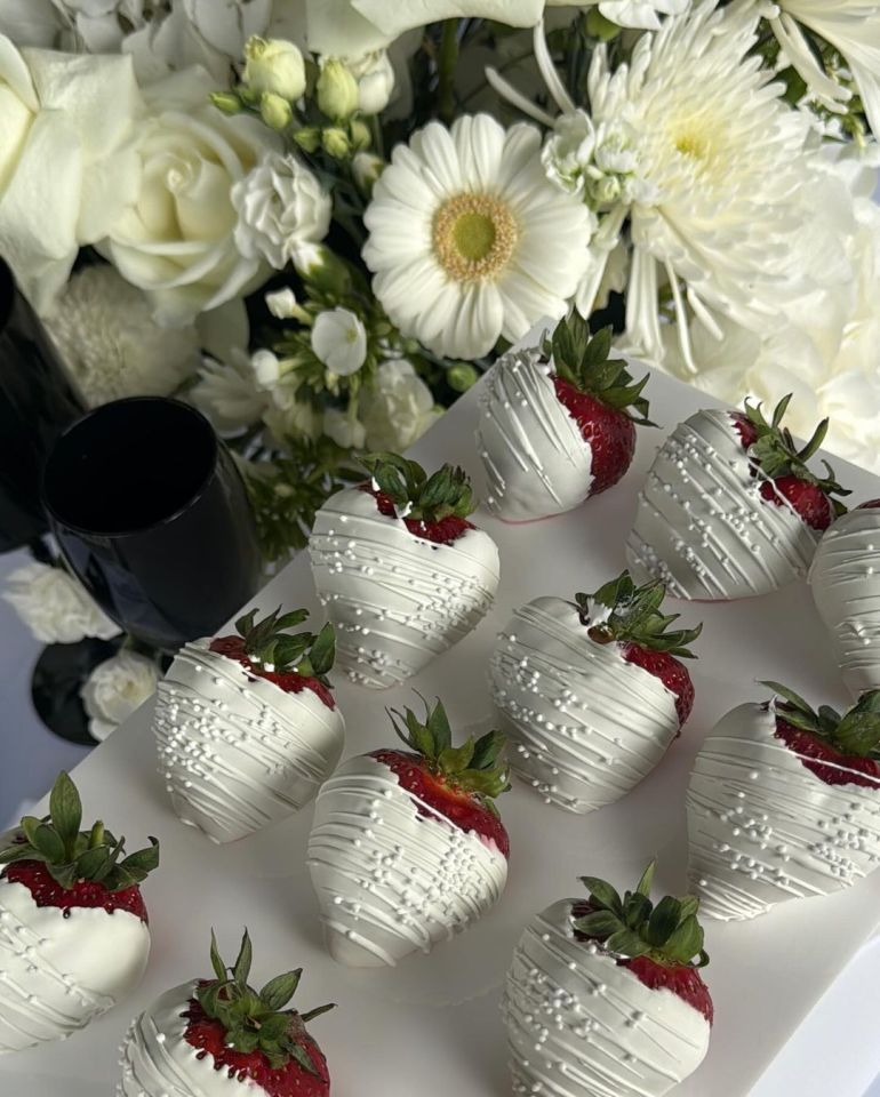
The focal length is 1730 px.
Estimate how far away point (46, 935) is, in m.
0.382
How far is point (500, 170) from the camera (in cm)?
48.7
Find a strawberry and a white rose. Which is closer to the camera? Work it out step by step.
Strawberry: pixel (409, 842), depth ≈ 38.6 cm
White rose: pixel (188, 201), depth ≈ 50.7 cm
Compare the depths: 38.6 < 50.7
Answer: strawberry
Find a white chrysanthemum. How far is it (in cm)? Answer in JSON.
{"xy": [473, 235], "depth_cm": 49.2}
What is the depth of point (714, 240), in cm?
47.4
